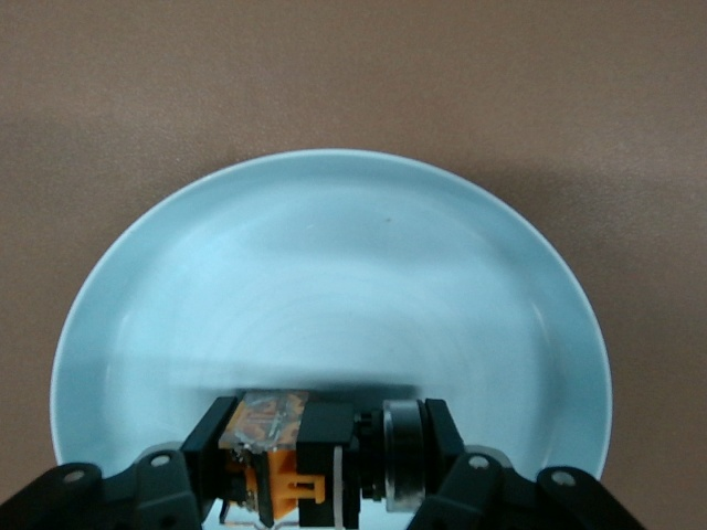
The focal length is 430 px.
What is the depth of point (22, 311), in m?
0.150
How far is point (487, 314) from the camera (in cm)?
14.7
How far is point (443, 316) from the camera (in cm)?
14.7
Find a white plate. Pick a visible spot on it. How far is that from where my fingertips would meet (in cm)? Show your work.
Where the fingertips would meet: at (330, 431), depth ≈ 16.4 cm
White plate: at (361, 275), depth ≈ 14.4 cm
Ahead = object depth - fingertip depth = 14.4 - 16.4 = -2.0 cm
Right of the fingertips ≈ 1.2 cm
Down from the fingertips ≈ -6.0 cm
Distance = sqrt(ahead^2 + right^2 + down^2) = sqrt((-2.0)^2 + 1.2^2 + (-6.0)^2) = 6.4 cm
